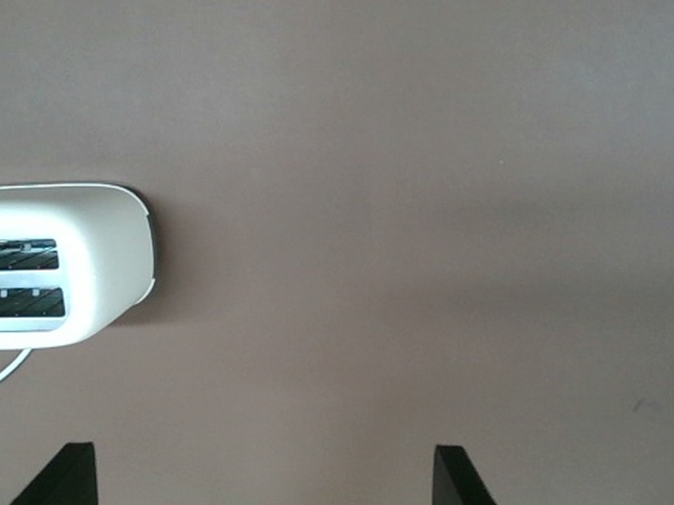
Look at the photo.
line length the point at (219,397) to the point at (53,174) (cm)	31
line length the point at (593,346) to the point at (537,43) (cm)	33
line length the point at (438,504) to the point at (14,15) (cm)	64
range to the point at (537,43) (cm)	58
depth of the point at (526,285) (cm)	63
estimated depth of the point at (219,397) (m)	0.66
